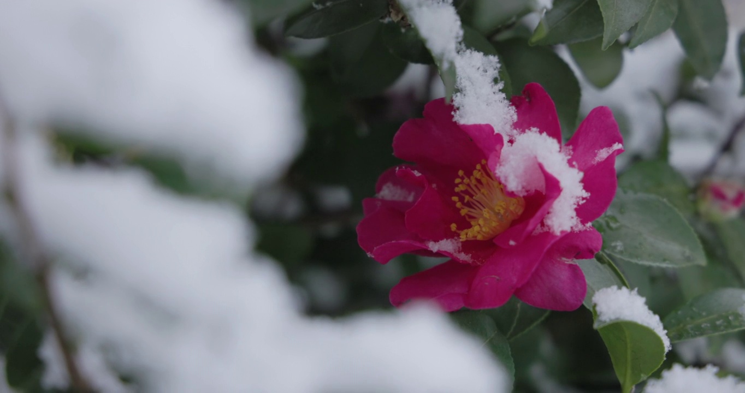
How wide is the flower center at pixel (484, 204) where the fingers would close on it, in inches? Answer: 0.7 in
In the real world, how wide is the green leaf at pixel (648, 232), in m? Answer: 0.019 m
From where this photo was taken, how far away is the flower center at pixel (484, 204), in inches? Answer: 8.4 in
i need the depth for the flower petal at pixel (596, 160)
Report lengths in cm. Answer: 19.1 cm
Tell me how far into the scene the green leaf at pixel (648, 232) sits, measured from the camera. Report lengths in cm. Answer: 21.5 cm
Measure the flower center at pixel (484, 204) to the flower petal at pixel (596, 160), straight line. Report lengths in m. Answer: 0.035 m
